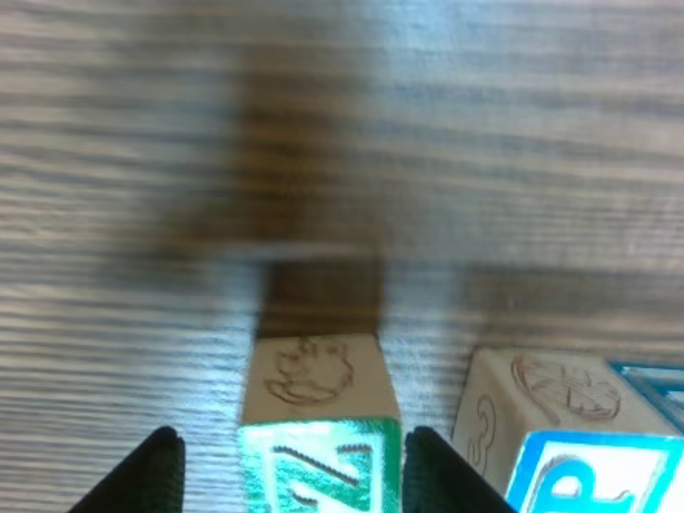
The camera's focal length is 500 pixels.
The approach depth from the fingertips to the faint drawing at (313,367) is about 15 mm.
The fingertips will meet the cube at (321,418) after a gripper-frame move of 7 mm right, 12 mm up and 3 mm back.
For the TCP to aim directly at the faint drawing at (313,367), the required in-plane correction is 6 mm right and 10 mm up.
